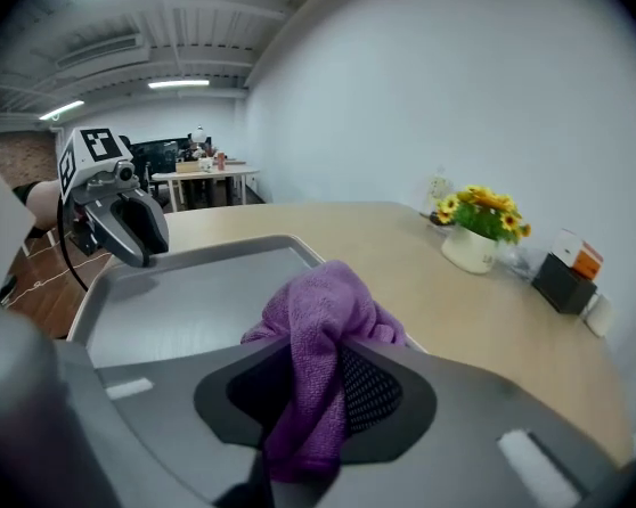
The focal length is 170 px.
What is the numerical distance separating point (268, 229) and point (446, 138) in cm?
77.6

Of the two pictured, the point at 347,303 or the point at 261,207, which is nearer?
the point at 347,303

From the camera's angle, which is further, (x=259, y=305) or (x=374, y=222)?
(x=374, y=222)

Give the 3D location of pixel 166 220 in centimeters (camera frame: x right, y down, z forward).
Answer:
(-33.7, -7.4, 30.7)

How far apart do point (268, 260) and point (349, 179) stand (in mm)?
1033

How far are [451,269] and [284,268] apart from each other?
1.019ft

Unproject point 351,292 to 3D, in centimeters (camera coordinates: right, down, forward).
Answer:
(2.3, 2.6, 11.6)

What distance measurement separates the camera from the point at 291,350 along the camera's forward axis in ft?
0.300

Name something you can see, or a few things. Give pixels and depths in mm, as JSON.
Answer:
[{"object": "tray floor", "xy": [186, 305], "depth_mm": 136}, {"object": "cloth", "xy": [323, 301], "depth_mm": 104}]

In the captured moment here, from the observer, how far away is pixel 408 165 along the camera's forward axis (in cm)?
70.4

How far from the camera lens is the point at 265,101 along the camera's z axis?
2145 mm

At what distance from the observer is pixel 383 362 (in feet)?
0.220

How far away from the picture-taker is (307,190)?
1.574 m

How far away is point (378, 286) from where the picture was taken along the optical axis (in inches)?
8.57

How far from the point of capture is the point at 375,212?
54.5 centimetres

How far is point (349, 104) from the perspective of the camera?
90.4 centimetres

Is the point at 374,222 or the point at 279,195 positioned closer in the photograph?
the point at 374,222

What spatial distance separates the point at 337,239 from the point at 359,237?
0.175 ft
